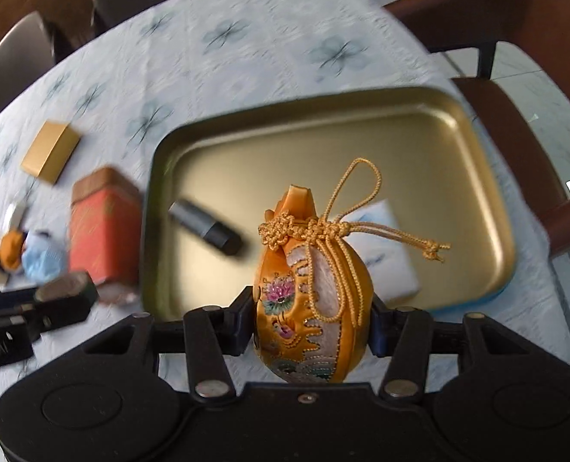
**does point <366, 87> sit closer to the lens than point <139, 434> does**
No.

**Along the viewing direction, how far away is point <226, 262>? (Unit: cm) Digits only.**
28.4

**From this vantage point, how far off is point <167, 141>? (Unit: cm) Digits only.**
31.0

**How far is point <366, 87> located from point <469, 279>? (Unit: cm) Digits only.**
23.0

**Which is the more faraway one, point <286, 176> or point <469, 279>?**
point <286, 176>

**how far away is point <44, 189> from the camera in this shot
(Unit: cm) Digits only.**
38.8

